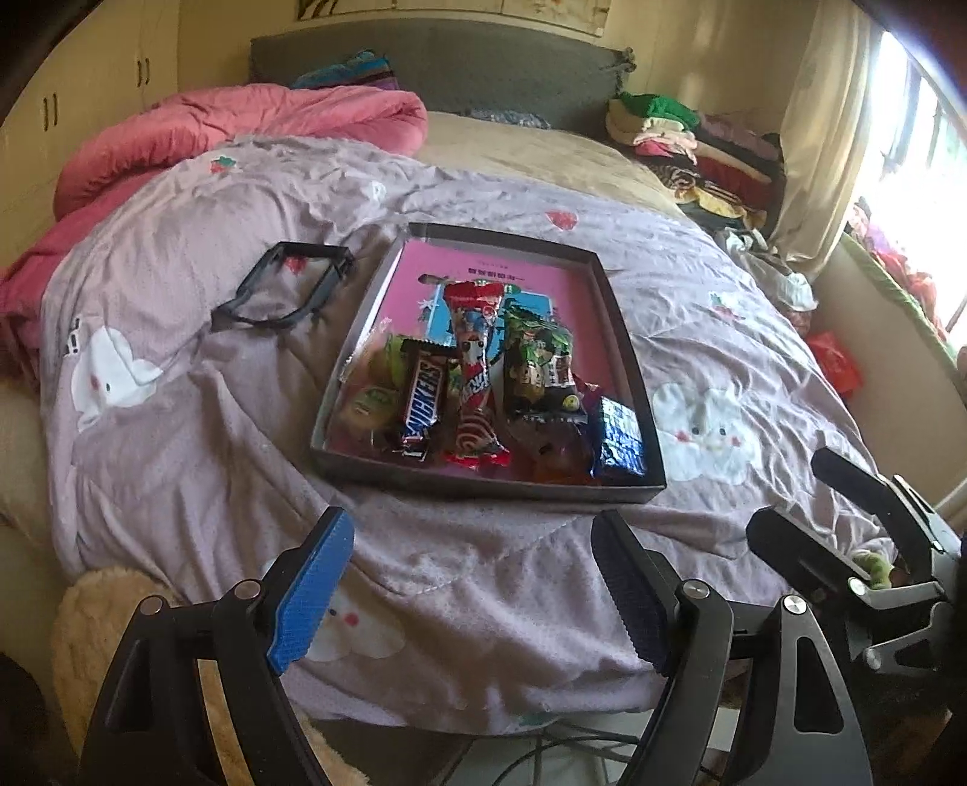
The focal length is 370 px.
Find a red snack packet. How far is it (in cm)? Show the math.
Pixel: (471, 301)
Edges: (474, 282), (478, 466)
Apparent span = sqrt((478 - 474)**2 + (466 - 282)**2) = 184 px
Physical span ~ 11.3 cm
Depth = focal length * physical span / apparent span = 370 * 11.3 / 184 = 22.7 cm
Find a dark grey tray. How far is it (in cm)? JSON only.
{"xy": [333, 465], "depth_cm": 21.2}
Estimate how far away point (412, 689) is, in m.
0.188
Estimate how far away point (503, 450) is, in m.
0.212
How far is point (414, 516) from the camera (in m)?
0.215
